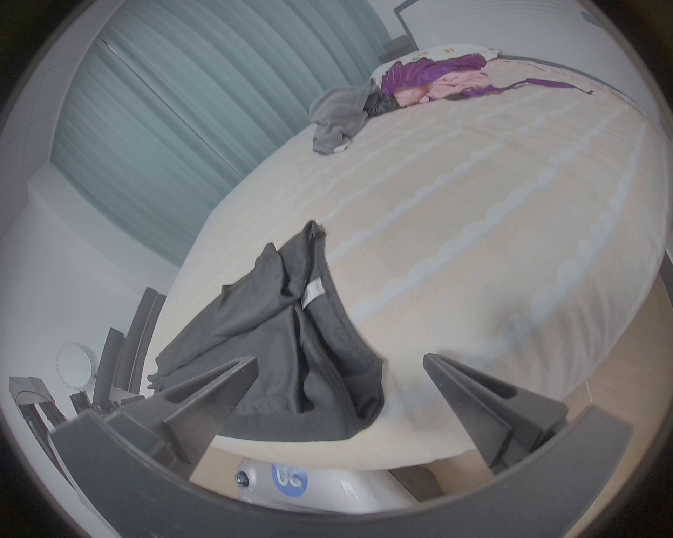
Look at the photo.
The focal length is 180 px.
Which is nearest the camera out of point 197,162 and point 214,232?
Going with point 214,232.
Need depth of point 463,283 from the camera. Use cm. Roughly is fine.
It's 11 centimetres away.
Given 200 centimetres, is point 186,144 nearer the camera than that? Answer yes or no.
Yes.
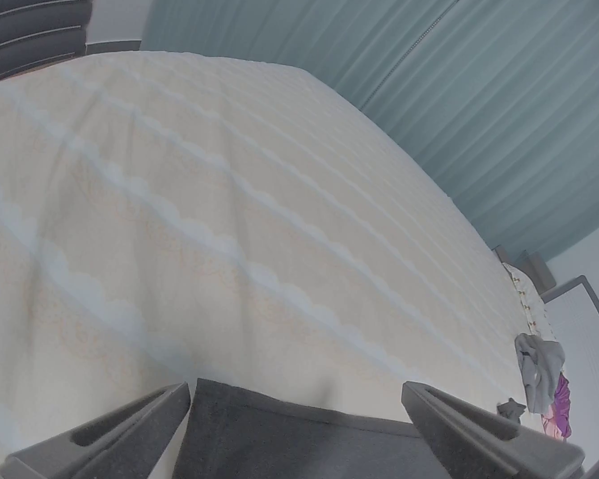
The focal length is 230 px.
Which is nearest the camera out of point 353,180 and point 288,366?
Going with point 288,366.
Need depth of point 190,443 from the camera. Use cm. Roughly is fine.
It's 7 centimetres away.
Given 20 centimetres, is point 287,381 nearer the camera than that? Answer yes or no.
Yes.
